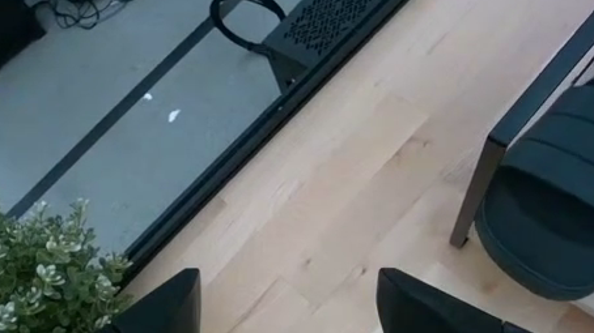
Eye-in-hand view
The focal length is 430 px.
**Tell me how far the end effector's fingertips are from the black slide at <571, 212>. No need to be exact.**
~26 centimeters

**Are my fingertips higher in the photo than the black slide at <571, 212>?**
no

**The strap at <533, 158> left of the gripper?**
no

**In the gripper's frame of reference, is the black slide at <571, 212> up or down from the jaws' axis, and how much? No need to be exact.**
down: 4 centimeters

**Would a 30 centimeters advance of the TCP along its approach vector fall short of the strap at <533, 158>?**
no

